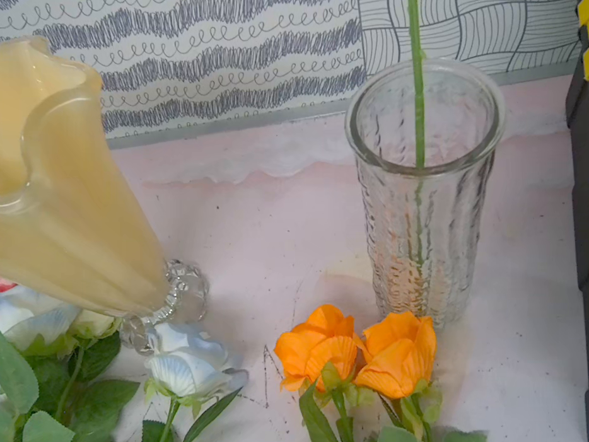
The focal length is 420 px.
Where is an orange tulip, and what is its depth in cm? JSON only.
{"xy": [398, 347], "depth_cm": 30.1}
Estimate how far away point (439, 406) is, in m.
0.299
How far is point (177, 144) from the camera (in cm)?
53.6
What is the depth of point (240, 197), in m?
0.472
